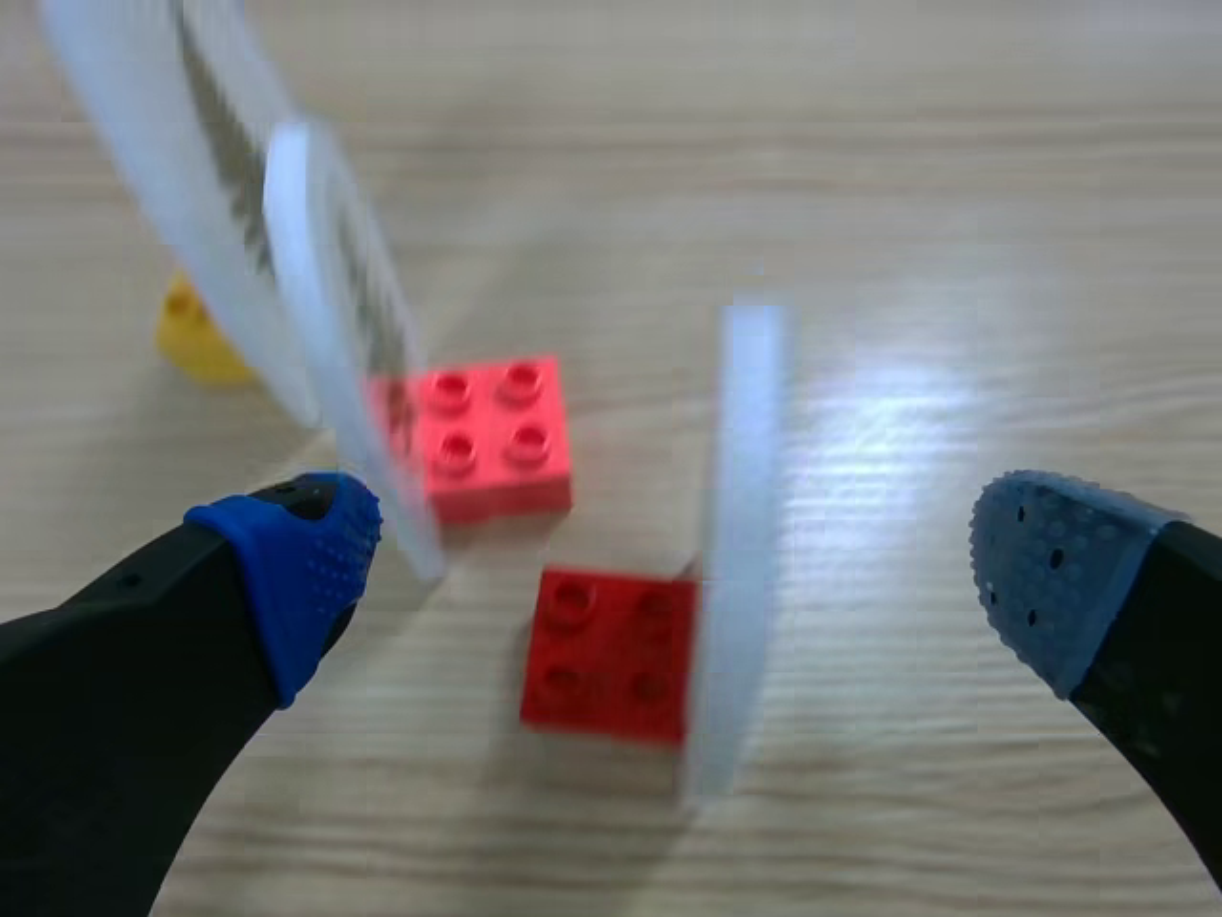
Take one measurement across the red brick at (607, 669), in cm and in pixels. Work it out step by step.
Real size ~ 3.2 cm
Opposite edges: (600, 735), (619, 573)
Size in the image = sqrt((619 - 600)**2 + (735 - 573)**2) = 163 px
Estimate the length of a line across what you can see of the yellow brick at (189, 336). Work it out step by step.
Real size ~ 2.6 cm
Opposite edges: (163, 300), (225, 387)
Size in the image = sqrt((225 - 163)**2 + (387 - 300)**2) = 107 px
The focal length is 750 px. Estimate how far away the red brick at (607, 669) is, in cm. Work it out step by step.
Distance = focal length * real size / size in the image = 750 * 3.2 / 163 = 14.7 cm
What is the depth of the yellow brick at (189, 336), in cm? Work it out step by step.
Distance = focal length * real size / size in the image = 750 * 2.6 / 107 = 18.2 cm
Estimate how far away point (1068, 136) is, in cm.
24.5
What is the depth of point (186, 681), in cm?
7.5
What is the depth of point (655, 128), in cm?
24.5
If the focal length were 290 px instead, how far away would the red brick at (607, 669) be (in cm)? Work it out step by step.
Distance = focal length * real size / size in the image = 290 * 3.2 / 163 = 5.7 cm
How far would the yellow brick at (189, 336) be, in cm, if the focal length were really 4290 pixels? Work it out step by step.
Distance = focal length * real size / size in the image = 4290 * 2.6 / 107 = 104.2 cm
